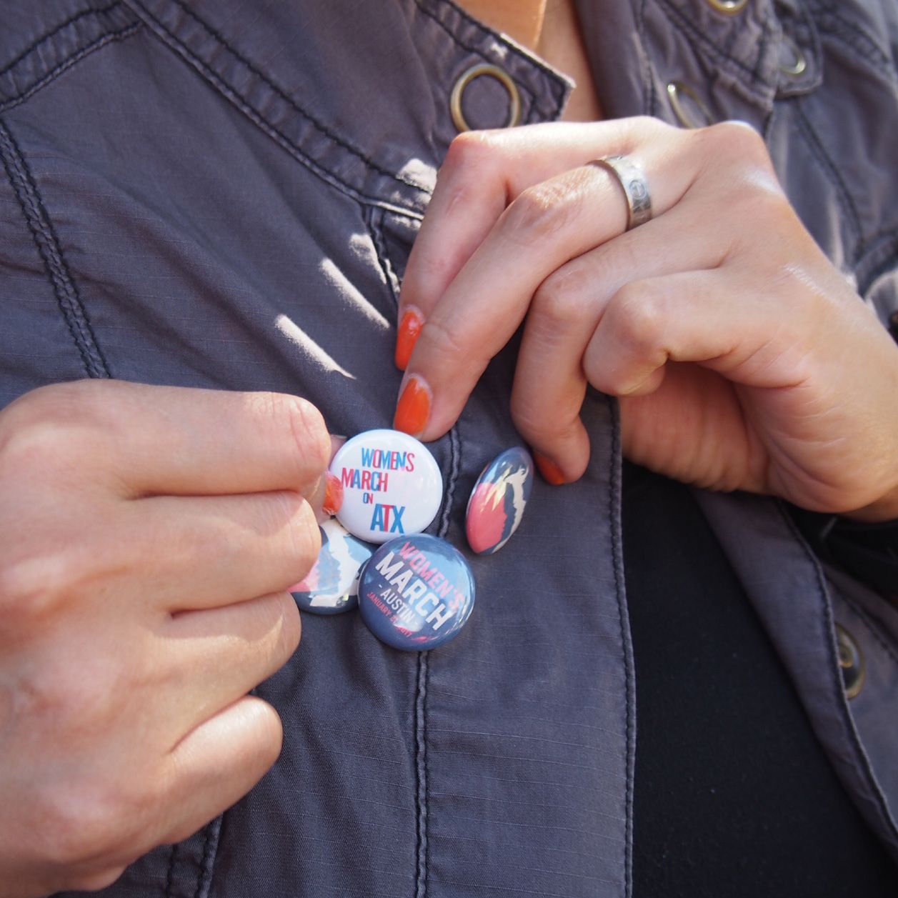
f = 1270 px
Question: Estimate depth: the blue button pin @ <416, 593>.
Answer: 30.8 centimeters

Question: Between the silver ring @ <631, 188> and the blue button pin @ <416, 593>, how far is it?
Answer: 12.4 centimeters

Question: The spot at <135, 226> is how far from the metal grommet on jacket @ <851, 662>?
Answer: 25.5 centimeters

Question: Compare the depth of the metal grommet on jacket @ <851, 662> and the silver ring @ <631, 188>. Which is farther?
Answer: The metal grommet on jacket

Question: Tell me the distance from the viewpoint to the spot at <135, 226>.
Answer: 31.4 centimeters

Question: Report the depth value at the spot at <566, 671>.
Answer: 32.6 centimeters

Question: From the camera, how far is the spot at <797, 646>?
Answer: 38.7 centimeters

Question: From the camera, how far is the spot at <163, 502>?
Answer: 27.0 centimeters

